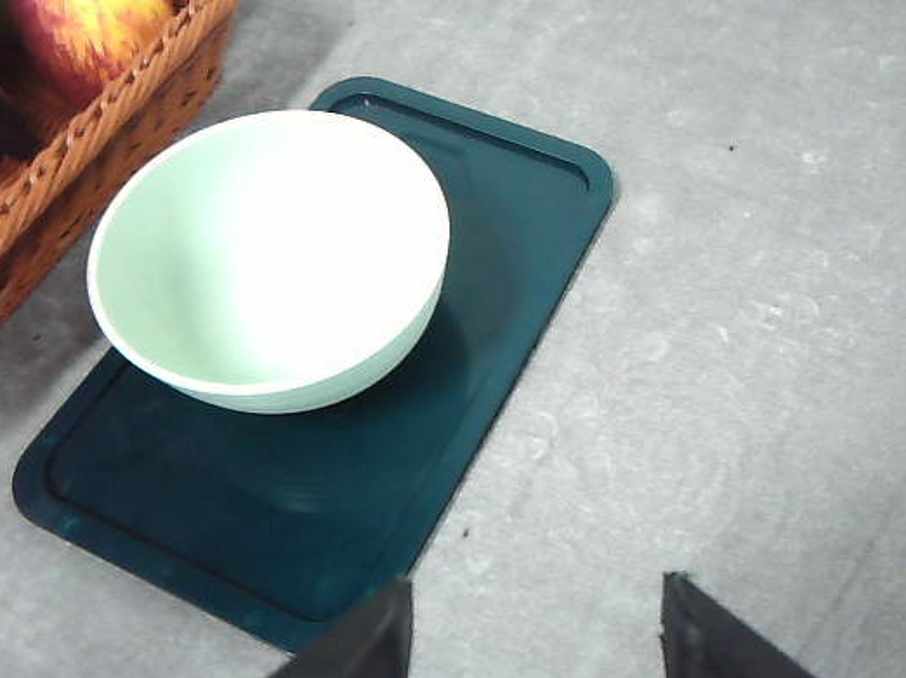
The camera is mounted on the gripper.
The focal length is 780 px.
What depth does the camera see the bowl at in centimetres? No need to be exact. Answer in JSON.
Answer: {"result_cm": 34}
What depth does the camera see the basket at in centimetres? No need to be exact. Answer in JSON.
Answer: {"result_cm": 32}
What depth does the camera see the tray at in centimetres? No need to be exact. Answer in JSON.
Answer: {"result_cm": 35}
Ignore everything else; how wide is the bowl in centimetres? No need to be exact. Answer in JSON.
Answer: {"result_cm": 13}
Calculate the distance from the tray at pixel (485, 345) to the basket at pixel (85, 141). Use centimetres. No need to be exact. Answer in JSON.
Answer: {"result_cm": 18}
